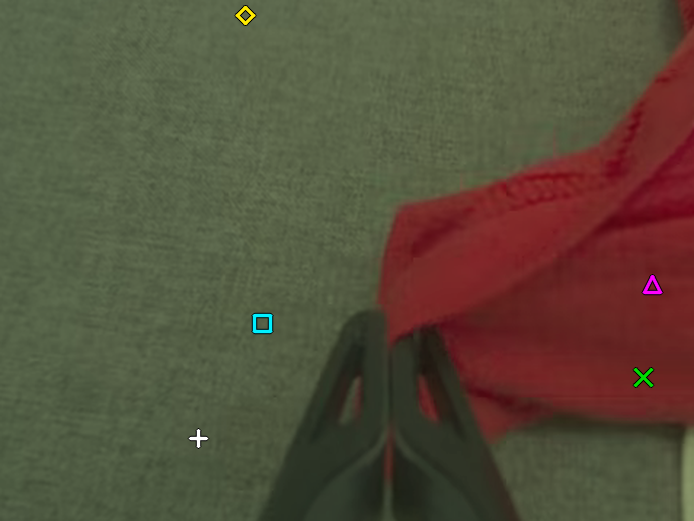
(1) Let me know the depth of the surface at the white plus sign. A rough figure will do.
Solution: 0.12 m
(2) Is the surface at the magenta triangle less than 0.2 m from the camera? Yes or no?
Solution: yes
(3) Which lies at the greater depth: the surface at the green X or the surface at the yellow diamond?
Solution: the surface at the yellow diamond
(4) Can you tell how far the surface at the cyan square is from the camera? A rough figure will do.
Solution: 0.13 m
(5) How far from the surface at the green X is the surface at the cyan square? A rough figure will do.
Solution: 0.07 m
